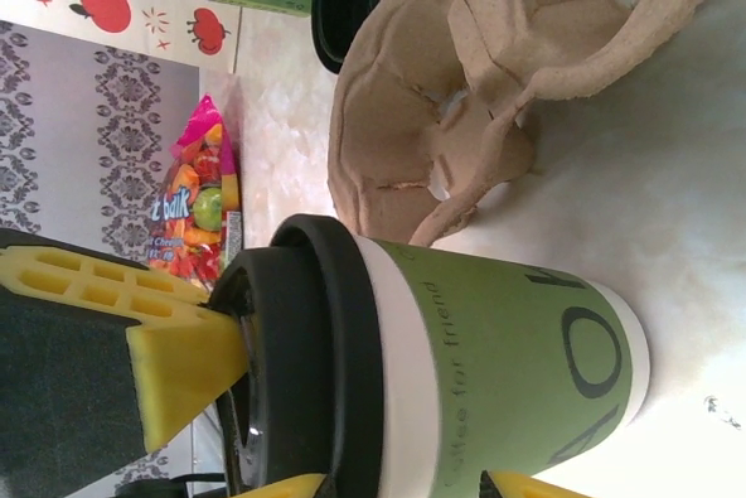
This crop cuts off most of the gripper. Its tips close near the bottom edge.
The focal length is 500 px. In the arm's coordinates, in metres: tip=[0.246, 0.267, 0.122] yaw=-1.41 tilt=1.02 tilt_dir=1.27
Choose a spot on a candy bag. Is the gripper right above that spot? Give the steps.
Candy bag: at (194, 233)
Where the gripper would land: (693, 406)
Offset right in the image ≈ -0.437 m
Offset up in the image ≈ 0.086 m
Image right, in the arm's axes = (cos(yaw), sin(yaw)) = (cos(-1.41), sin(-1.41)) = (0.160, -0.987)
Image up, in the arm's axes = (-sin(yaw), cos(yaw)) = (0.987, 0.160)
Move = offset right · image right + offset up · image up = -0.437 · (0.160, -0.987) + 0.086 · (0.987, 0.160) = (0.015, 0.445) m
Goal = tip + move = (0.246, 0.267) + (0.015, 0.445) = (0.261, 0.712) m
Distance to move = √(0.015² + 0.445²) = 0.445 m
Lined up (within 0.02 m)? 0.445 ≥ 0.02, so no
